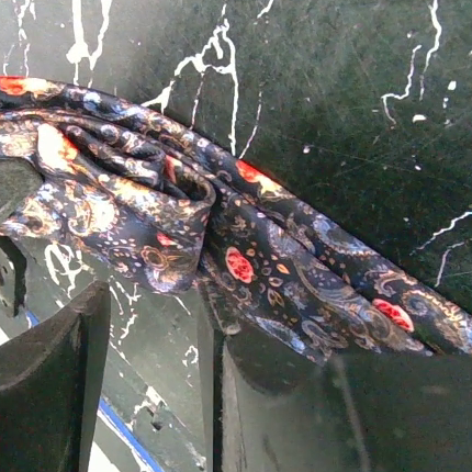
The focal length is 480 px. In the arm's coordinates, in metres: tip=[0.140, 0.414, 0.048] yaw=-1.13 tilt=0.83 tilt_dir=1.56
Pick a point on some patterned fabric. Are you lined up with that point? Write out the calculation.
Patterned fabric: pixel (149, 199)
Going straight down, the gripper lands at: (182, 271)
Error right in the image ≈ -0.009 m
Error up in the image ≈ 0.026 m
Image right, in the arm's axes = (cos(yaw), sin(yaw)) = (cos(-1.13), sin(-1.13)) = (0.427, -0.904)
Image up, in the arm's axes = (-sin(yaw), cos(yaw)) = (0.904, 0.427)
Move = error right × image right + error up × image up = -0.009 × (0.427, -0.904) + 0.026 × (0.904, 0.427) = (0.020, 0.019) m
Target = tip + move = (0.140, 0.414) + (0.020, 0.019) = (0.160, 0.433) m
Length of the move = √(0.020² + 0.019²) = 0.028 m
Lined up (within 0.02 m)? 0.028 ≥ 0.02, so no
